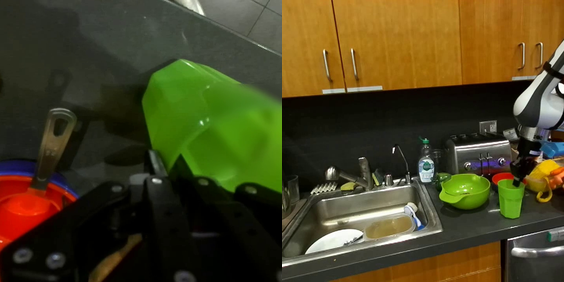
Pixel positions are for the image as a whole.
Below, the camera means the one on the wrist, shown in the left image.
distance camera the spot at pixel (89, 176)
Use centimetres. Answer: Approx. 28.7 centimetres
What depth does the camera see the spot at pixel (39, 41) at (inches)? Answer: Approx. 8.3 inches
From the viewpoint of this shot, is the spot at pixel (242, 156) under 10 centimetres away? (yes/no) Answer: No
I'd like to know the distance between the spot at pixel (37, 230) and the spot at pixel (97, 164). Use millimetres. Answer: Approx. 190 millimetres
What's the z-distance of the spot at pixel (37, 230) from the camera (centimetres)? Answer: Approx. 9.2 centimetres
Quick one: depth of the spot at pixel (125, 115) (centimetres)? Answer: Approx. 26.1 centimetres
